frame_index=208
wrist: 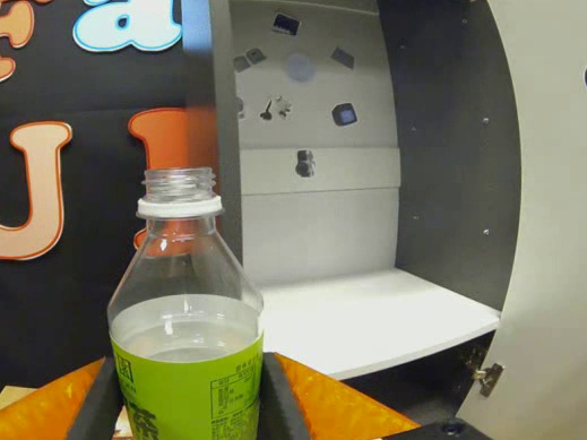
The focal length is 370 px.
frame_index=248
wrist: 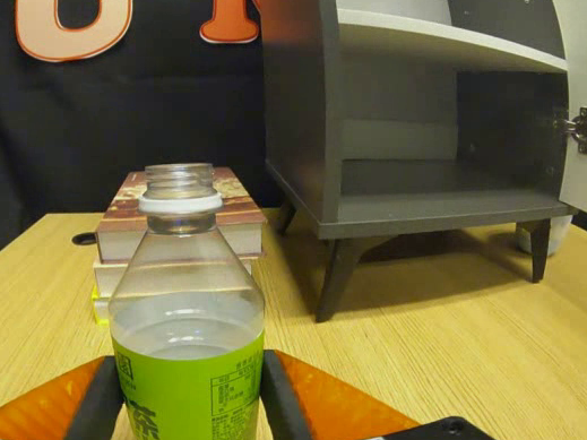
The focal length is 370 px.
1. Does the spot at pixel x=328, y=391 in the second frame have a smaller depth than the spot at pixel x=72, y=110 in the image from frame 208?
Yes.
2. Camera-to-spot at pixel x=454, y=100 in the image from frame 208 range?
50.3 centimeters.
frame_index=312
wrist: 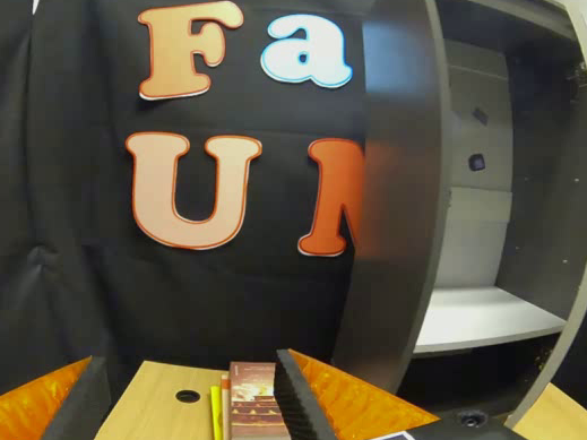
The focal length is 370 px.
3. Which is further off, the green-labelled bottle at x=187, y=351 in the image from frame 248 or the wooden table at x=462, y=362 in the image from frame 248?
The wooden table.
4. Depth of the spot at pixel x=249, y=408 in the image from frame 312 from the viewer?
55.9 centimeters.
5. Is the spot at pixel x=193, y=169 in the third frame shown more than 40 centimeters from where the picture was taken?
Yes.
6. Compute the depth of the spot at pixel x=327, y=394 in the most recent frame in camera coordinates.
11.9 centimeters.
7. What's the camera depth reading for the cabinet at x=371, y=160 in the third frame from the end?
61.4 centimeters.
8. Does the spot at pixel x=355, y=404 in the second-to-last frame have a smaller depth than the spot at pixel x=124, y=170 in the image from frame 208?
Yes.
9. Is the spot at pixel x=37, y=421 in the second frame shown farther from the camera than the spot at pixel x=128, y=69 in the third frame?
No.
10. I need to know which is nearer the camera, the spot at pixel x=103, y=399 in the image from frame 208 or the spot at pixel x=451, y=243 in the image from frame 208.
The spot at pixel x=103, y=399 in the image from frame 208.
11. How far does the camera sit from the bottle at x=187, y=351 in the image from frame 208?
10.6 centimeters.
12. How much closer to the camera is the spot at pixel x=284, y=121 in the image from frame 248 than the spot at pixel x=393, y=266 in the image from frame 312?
11.0 centimeters.
